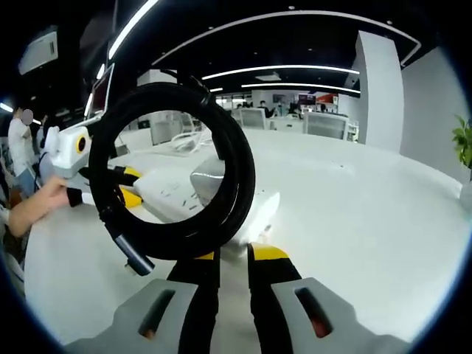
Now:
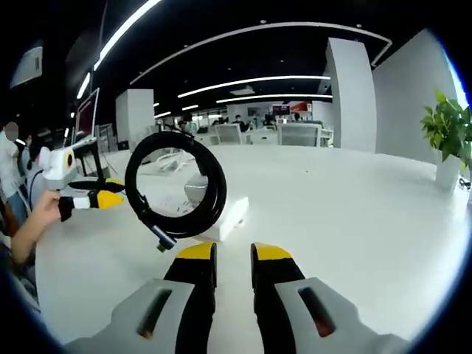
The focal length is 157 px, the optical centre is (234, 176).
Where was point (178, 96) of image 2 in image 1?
[202, 78]
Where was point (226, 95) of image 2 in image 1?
[251, 80]
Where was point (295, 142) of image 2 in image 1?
[321, 133]
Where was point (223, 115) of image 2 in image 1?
[248, 100]
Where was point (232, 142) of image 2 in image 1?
[256, 127]
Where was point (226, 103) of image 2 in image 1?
[251, 88]
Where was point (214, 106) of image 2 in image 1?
[238, 90]
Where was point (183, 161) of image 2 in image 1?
[201, 141]
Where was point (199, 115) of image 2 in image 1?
[223, 98]
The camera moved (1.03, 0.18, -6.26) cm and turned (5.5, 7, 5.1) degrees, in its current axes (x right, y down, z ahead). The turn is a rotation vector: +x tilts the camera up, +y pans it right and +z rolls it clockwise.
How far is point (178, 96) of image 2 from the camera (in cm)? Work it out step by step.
Same point in image 1: (202, 78)
Lens distortion: too large to triangulate
Estimated depth ≈ 479.6 cm
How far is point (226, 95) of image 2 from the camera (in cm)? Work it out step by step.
Same point in image 1: (251, 80)
Lens distortion: too large to triangulate
Estimated depth ≈ 494.7 cm
